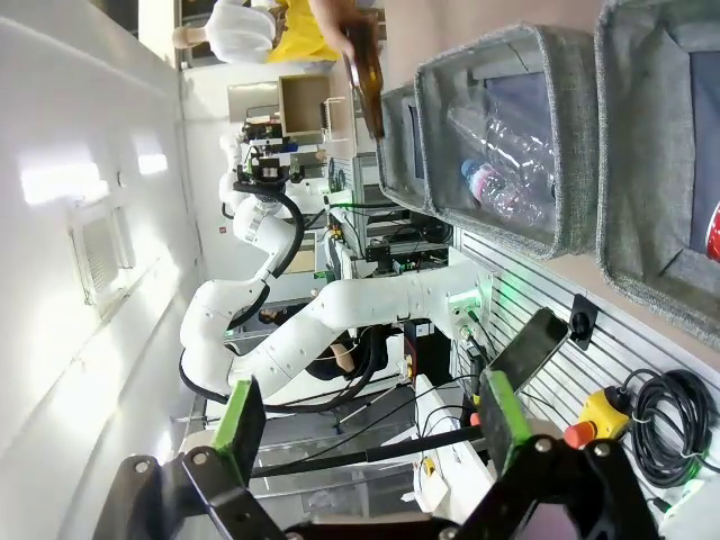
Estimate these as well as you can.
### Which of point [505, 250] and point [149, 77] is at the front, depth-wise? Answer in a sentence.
Measured from the camera, the closer of point [505, 250] and point [149, 77] is point [505, 250].

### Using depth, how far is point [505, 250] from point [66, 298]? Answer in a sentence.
The Euclidean distance from point [505, 250] to point [66, 298] measures 2.43m.

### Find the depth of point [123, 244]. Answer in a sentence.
Relative to the camera, point [123, 244] sits at a depth of 2.89m.

